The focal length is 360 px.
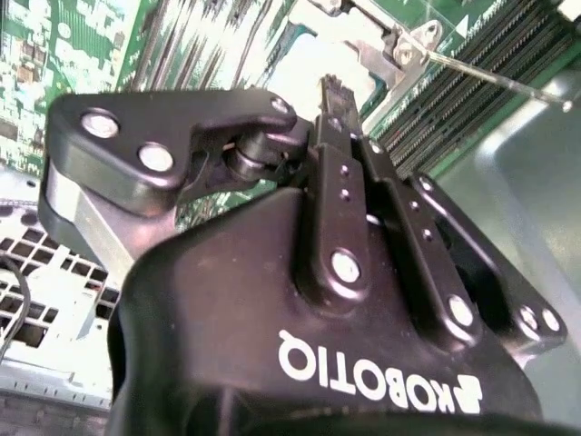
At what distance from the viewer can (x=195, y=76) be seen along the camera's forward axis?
0.17 meters

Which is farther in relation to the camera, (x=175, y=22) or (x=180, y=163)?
(x=175, y=22)

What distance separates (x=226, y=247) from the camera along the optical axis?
63 mm

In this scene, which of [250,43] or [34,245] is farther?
[34,245]

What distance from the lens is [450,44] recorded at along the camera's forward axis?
6.26 inches

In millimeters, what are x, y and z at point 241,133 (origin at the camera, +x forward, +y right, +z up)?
(101, -14, 23)

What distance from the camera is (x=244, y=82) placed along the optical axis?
0.17 m

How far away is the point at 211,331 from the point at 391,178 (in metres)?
0.07

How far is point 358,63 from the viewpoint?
159mm

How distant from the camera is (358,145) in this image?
0.370ft

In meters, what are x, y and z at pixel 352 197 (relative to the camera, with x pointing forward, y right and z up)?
(0.082, 0.014, 0.004)

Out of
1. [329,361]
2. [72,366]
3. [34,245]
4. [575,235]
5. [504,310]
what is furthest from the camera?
[34,245]

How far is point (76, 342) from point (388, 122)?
8.13 inches

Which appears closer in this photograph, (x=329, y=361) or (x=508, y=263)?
(x=329, y=361)

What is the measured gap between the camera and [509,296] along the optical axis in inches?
3.31

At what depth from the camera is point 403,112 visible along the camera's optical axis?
0.18 meters

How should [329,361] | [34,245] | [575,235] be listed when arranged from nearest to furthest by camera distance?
[329,361] → [575,235] → [34,245]

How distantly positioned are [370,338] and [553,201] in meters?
0.14

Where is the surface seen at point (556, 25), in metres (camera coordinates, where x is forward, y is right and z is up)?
(0.149, 0.111, 0.080)

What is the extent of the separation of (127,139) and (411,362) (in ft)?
0.22

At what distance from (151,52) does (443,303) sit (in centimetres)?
16.0

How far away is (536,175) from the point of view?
0.533 ft

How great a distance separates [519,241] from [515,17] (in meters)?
0.09
